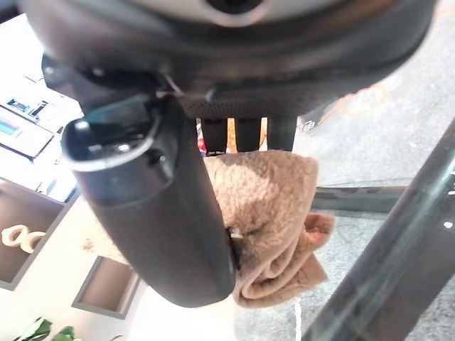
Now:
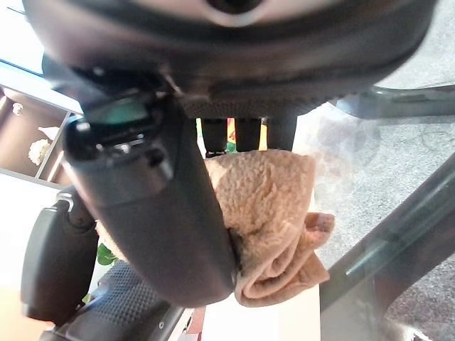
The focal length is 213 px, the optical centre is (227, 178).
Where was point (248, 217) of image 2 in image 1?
moved
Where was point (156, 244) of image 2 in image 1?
on the gripper
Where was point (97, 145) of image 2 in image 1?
on the gripper
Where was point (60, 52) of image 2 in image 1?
on the gripper
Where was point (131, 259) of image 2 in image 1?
on the gripper
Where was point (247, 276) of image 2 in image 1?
moved
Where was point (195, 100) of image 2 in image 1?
on the gripper
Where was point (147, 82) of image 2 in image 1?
on the gripper
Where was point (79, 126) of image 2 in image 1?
on the gripper
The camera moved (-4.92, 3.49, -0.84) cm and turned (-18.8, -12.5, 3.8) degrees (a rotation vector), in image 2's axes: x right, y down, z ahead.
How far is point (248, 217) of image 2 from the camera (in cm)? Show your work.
Same point in image 1: it moved, so can't triangulate
Depth by eye ≈ 7.7 cm
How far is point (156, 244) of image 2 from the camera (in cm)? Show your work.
Same point in image 1: it moves with the camera, so can't triangulate
Depth by eye ≈ 6.4 cm
